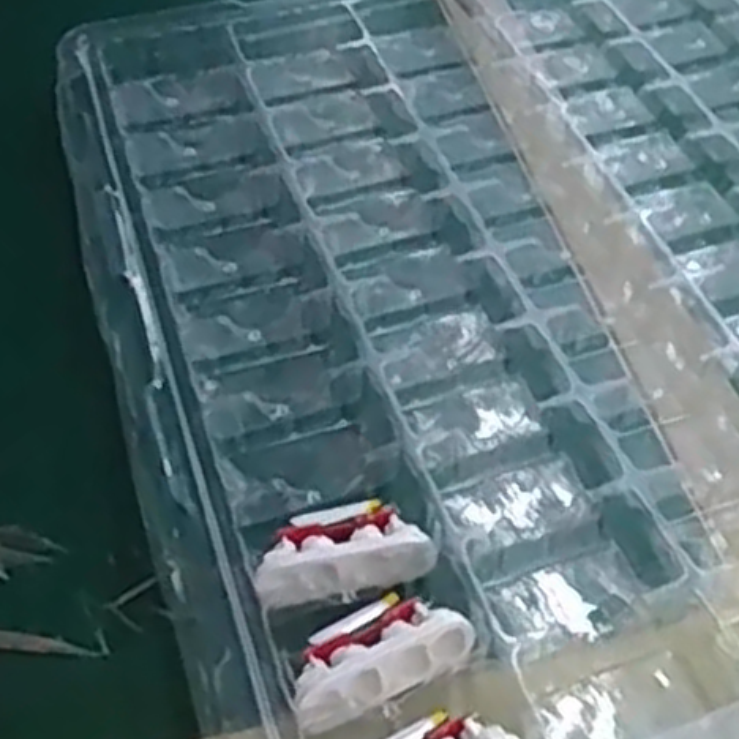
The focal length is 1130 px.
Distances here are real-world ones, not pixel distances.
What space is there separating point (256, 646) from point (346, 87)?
0.35m

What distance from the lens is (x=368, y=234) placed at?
0.53m

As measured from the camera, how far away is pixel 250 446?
45.9cm

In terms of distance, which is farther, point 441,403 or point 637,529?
point 441,403

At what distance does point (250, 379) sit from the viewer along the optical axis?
1.571ft

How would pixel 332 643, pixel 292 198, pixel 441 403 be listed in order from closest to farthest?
1. pixel 332 643
2. pixel 441 403
3. pixel 292 198

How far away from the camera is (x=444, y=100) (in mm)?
598

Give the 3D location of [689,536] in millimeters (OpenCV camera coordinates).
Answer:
(123, 63, 432)

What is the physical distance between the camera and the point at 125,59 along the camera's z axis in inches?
24.14

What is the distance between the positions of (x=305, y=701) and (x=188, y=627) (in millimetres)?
65

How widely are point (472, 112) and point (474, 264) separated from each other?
0.13 metres

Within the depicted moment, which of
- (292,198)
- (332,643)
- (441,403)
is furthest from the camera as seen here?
(292,198)

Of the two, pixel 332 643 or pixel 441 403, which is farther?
pixel 441 403

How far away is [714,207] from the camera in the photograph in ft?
1.76

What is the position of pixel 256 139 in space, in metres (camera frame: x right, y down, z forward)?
(-0.057, -0.117, 0.570)

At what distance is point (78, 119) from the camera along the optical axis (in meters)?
0.56

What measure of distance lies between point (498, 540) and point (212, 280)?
0.19 metres

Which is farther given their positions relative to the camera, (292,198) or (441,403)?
(292,198)

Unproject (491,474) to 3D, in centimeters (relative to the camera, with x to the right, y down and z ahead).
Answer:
(4.9, 4.1, 44.9)

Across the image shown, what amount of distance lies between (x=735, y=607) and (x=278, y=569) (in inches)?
6.34

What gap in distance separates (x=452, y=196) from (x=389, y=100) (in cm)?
8.8

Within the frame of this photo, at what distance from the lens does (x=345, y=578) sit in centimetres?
40.8

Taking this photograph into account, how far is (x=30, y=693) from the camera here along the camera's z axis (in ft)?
1.30
